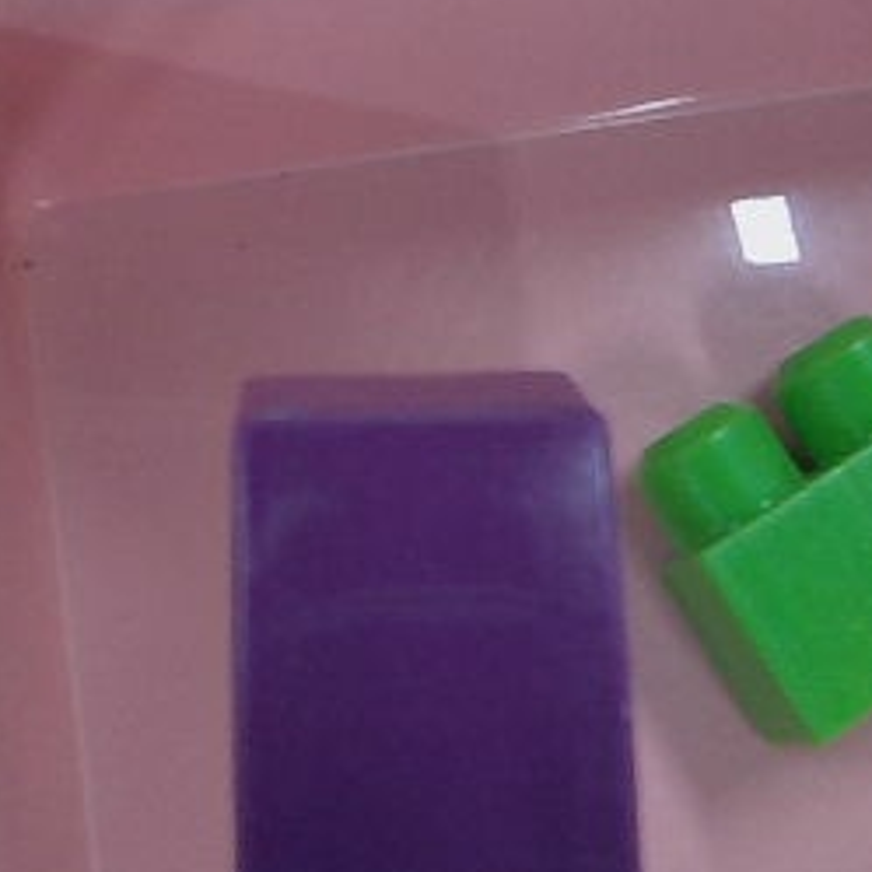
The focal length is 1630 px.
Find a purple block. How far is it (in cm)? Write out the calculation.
Location: (436, 765)
Edges: (240, 722), (628, 718)
Apparent size = √((628 - 240)² + (722 - 718)²) = 388 px
Physical size ≈ 2.8 cm
Distance from the camera = focal length × physical size / apparent size = 1630 × 2.8 / 388 = 11.8 cm
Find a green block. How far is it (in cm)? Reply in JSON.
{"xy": [835, 583], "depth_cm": 28.8}
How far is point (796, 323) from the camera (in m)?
0.334
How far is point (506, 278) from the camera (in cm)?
33.3
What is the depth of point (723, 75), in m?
0.328
